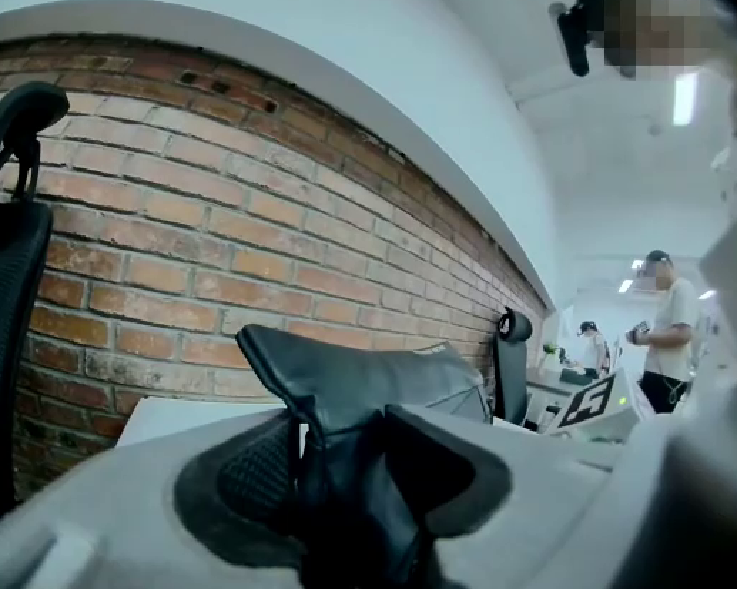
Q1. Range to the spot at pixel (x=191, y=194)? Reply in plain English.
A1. Close to 28.8 centimeters.

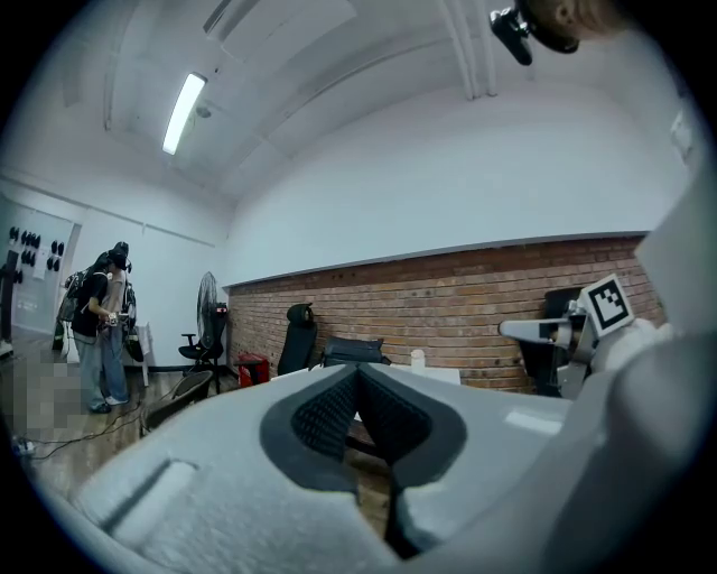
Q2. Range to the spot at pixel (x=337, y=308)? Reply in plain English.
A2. Close to 130.0 centimeters.

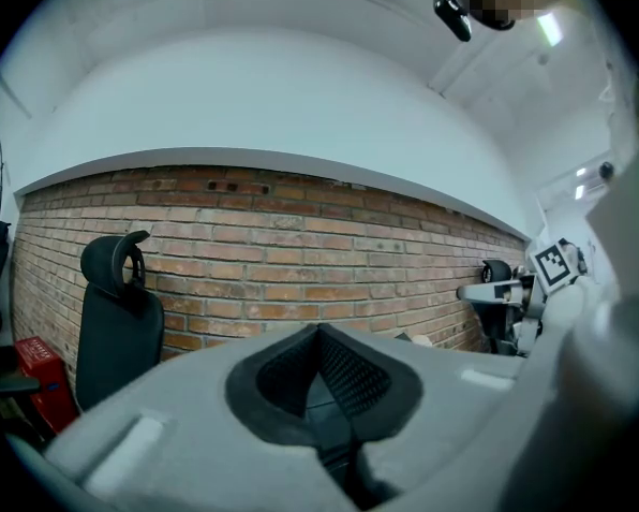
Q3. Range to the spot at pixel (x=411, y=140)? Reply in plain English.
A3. Close to 57.2 centimeters.

